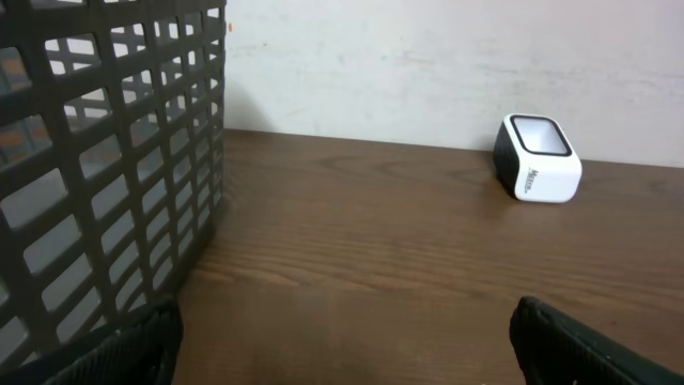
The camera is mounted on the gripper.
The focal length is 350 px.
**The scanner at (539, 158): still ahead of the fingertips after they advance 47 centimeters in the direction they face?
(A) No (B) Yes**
A

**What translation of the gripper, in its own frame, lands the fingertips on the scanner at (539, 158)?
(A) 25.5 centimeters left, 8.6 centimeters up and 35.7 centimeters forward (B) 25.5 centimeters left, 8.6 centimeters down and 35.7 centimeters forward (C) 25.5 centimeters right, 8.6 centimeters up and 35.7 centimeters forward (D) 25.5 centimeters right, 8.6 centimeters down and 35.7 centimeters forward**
D

